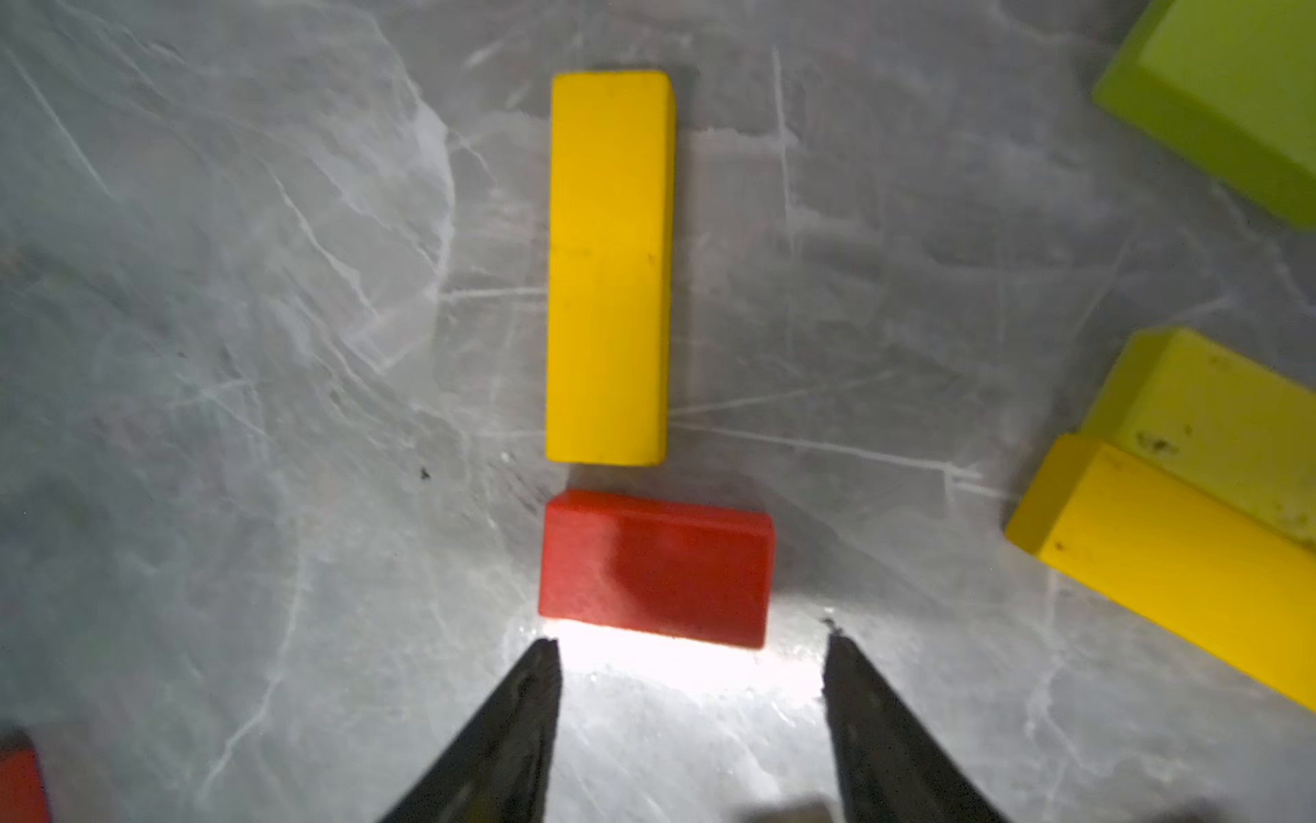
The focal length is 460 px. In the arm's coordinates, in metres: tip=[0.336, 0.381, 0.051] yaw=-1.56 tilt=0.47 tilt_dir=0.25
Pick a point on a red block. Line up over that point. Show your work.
Red block: pixel (655, 567)
Going straight down, the gripper lands at: (684, 618)
Gap right in the image ≈ -0.008 m
Gap up in the image ≈ 0.011 m
Image right, in the arm's axes = (cos(yaw), sin(yaw)) = (cos(-1.56), sin(-1.56)) = (0.011, -1.000)
Image up, in the arm's axes = (-sin(yaw), cos(yaw)) = (1.000, 0.011)
Move = gap right × image right + gap up × image up = -0.008 × (0.011, -1.000) + 0.011 × (1.000, 0.011) = (0.011, 0.008) m
Goal = tip + move = (0.336, 0.381) + (0.011, 0.008) = (0.347, 0.389) m
Length of the move = √(0.011² + 0.008²) = 0.014 m
Lined up to begin with (within 0.02 m)? 0.014 < 0.02, so yes
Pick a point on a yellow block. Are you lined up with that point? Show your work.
Yellow block: pixel (614, 110)
Going straight down, the gripper lands at: (684, 618)
Gap right in the image ≈ -0.018 m
Gap up in the image ≈ 0.117 m
Image right, in the arm's axes = (cos(yaw), sin(yaw)) = (cos(-1.56), sin(-1.56)) = (0.011, -1.000)
Image up, in the arm's axes = (-sin(yaw), cos(yaw)) = (1.000, 0.011)
Move = gap right × image right + gap up × image up = -0.018 × (0.011, -1.000) + 0.117 × (1.000, 0.011) = (0.117, 0.019) m
Goal = tip + move = (0.336, 0.381) + (0.117, 0.019) = (0.453, 0.400) m
Length of the move = √(0.117² + 0.019²) = 0.119 m
Lined up (within 0.02 m)? 0.119 ≥ 0.02, so no
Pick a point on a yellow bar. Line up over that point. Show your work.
Yellow bar: pixel (1190, 407)
Going straight down, the gripper lands at: (684, 618)
Gap right in the image ≈ 0.115 m
Gap up in the image ≈ 0.051 m
Image right, in the arm's axes = (cos(yaw), sin(yaw)) = (cos(-1.56), sin(-1.56)) = (0.011, -1.000)
Image up, in the arm's axes = (-sin(yaw), cos(yaw)) = (1.000, 0.011)
Move = gap right × image right + gap up × image up = 0.115 × (0.011, -1.000) + 0.051 × (1.000, 0.011) = (0.052, -0.114) m
Goal = tip + move = (0.336, 0.381) + (0.052, -0.114) = (0.388, 0.267) m
Length of the move = √(0.052² + (-0.114)²) = 0.125 m
Lined up to begin with (within 0.02 m)? 0.125 ≥ 0.02, so no
